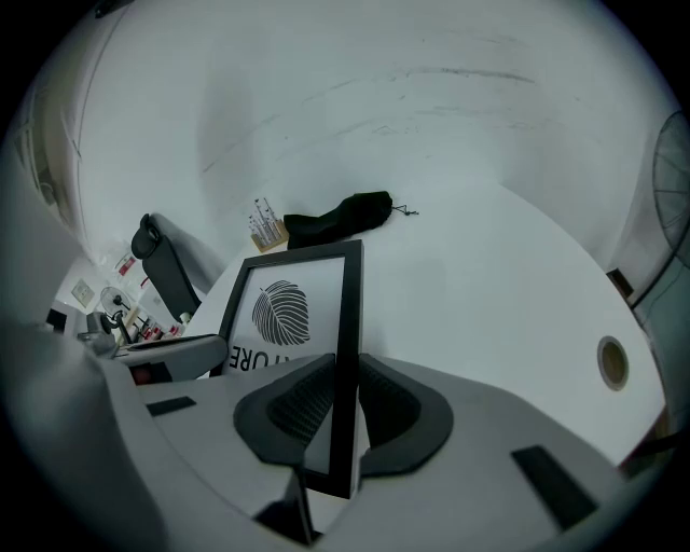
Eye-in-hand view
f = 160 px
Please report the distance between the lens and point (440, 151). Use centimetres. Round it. Point (440, 151) sits about 32 centimetres away.
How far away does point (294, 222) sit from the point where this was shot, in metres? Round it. Roughly 0.42 metres.
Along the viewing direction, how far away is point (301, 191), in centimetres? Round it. It's roughly 44 centimetres from the lens.
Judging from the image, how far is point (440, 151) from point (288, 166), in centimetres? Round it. Close to 40 centimetres.
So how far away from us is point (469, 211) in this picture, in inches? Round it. Maybe 11 inches.
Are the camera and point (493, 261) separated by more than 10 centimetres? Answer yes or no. yes
